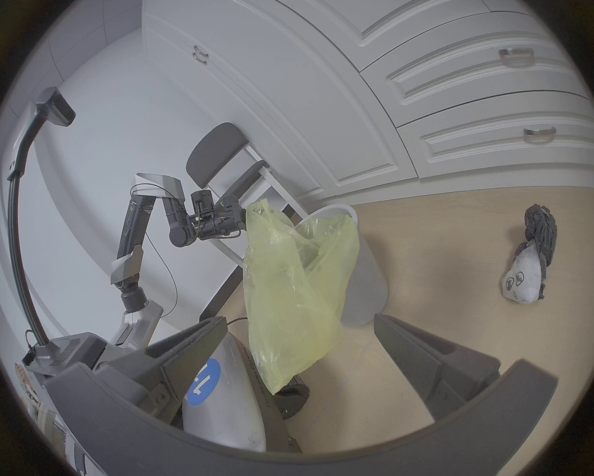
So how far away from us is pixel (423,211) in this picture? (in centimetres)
I'd estimate 43.6 centimetres.
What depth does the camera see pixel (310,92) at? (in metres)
Roughly 0.404 metres from the viewpoint.
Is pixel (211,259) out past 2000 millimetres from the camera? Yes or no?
no
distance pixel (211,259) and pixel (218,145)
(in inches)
That's roughly 28.7 inches.
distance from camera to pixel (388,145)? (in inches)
Its depth is about 16.4 inches.
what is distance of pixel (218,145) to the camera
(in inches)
Maybe 29.1 inches.
